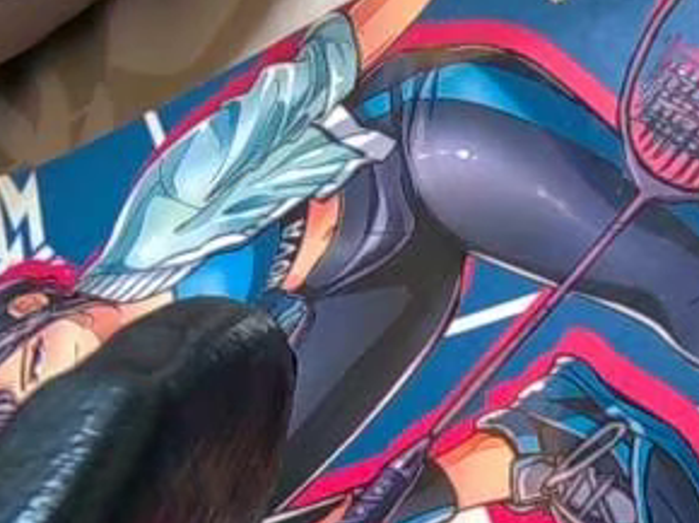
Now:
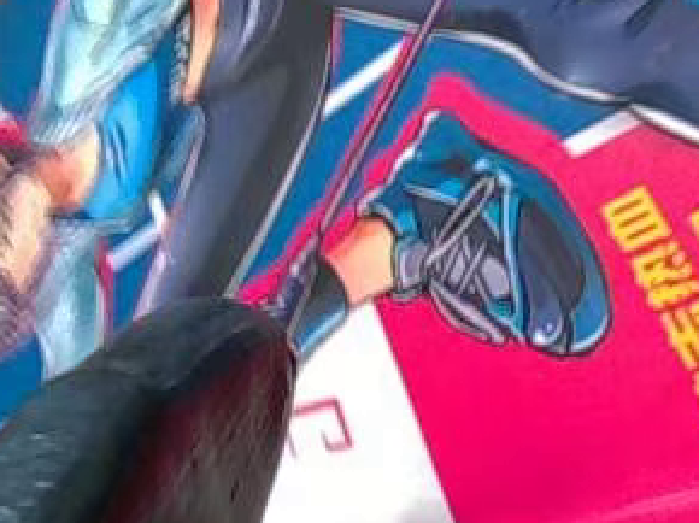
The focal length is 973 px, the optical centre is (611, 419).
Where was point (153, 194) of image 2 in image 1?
hidden
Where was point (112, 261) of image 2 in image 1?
hidden
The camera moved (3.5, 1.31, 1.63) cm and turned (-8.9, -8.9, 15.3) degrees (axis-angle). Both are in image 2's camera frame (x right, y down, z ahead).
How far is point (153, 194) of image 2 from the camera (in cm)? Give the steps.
In image 1: hidden, so can't triangulate
Estimated depth ~ 16.7 cm
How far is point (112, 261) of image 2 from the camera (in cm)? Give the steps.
In image 1: hidden, so can't triangulate
Estimated depth ~ 17.3 cm
